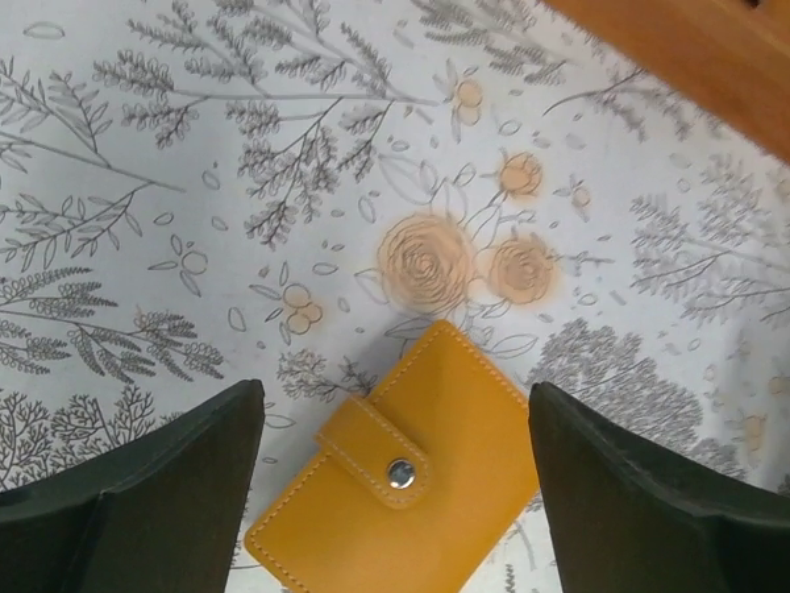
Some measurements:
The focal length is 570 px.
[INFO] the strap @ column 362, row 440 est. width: 2.1cm
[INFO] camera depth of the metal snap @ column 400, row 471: 19.3cm
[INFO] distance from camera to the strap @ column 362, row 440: 19.1cm
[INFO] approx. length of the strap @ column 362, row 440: 4.1cm
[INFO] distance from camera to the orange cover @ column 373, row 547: 19.2cm
